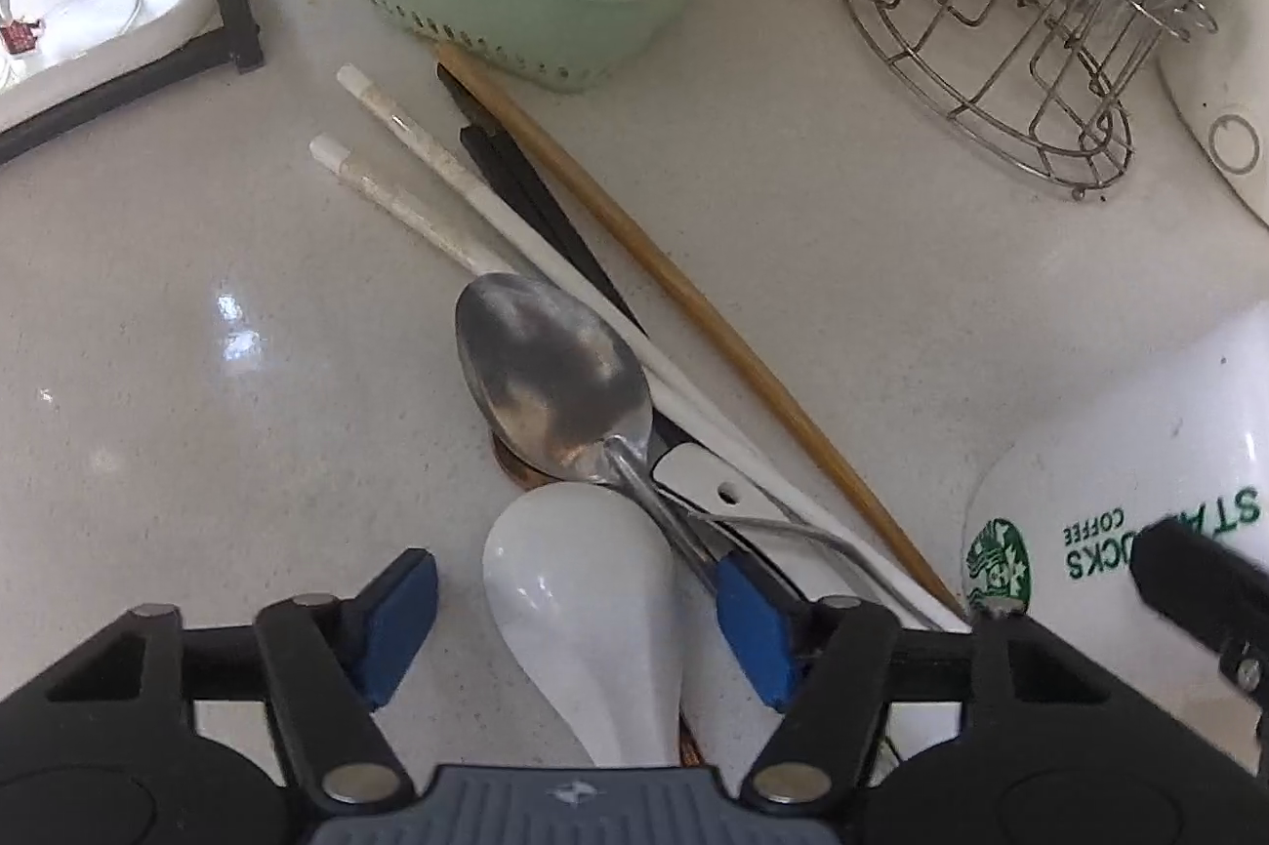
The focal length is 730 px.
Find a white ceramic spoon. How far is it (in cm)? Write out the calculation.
Position in the image: (577, 569)
Opposite edges: (501, 632), (678, 619)
Apparent span = sqrt((678 - 501)^2 + (632 - 619)^2) = 177 px
Physical span: about 4.1 cm
Depth = focal length * physical span / apparent span = 730 * 4.1 / 177 = 16.9 cm
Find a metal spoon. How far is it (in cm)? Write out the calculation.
Position in the image: (555, 380)
Opposite edges: (552, 476), (647, 381)
Apparent span = sqrt((647 - 552)^2 + (476 - 381)^2) = 134 px
Physical span: about 3.2 cm
Depth = focal length * physical span / apparent span = 730 * 3.2 / 134 = 17.4 cm
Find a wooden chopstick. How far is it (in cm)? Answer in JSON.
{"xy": [528, 133], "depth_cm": 21.5}
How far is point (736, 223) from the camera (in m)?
0.222
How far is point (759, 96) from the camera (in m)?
0.246
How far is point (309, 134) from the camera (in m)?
0.217
